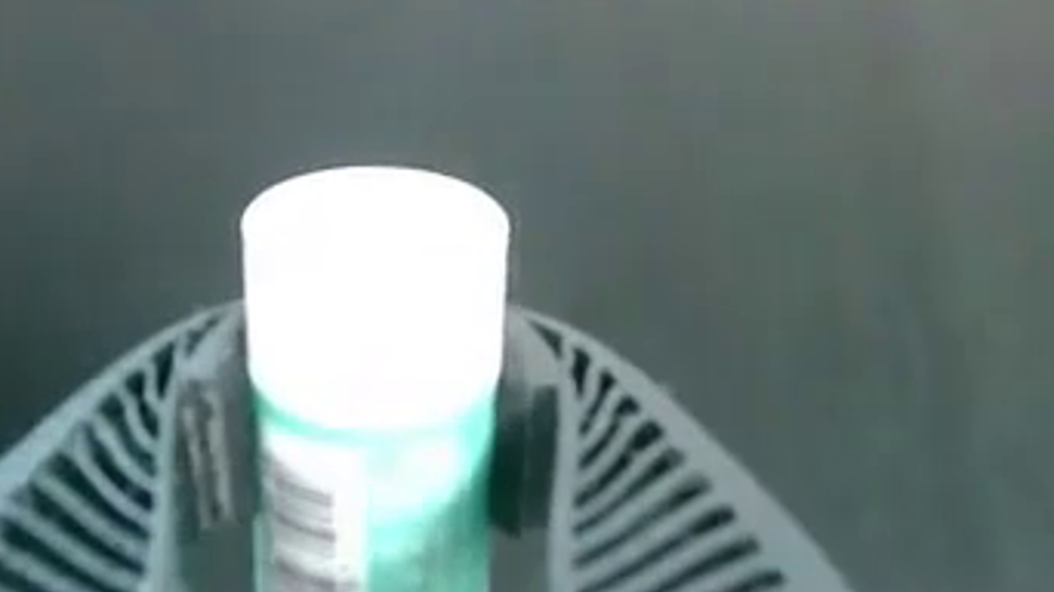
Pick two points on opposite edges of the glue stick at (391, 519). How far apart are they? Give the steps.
Real size ≈ 2.1 cm
Edges: (260, 519), (485, 519)
Apparent size = 485 - 260 = 225 px
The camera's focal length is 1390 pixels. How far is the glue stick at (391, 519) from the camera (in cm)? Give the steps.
Distance from the camera = focal length × real size / apparent size = 1390 × 2.1 / 225 = 13.0 cm
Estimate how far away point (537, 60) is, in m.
0.466
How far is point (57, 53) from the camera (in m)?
0.477
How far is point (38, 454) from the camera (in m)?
0.109
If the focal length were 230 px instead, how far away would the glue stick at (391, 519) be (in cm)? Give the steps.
Distance from the camera = focal length × real size / apparent size = 230 × 2.1 / 225 = 2.1 cm
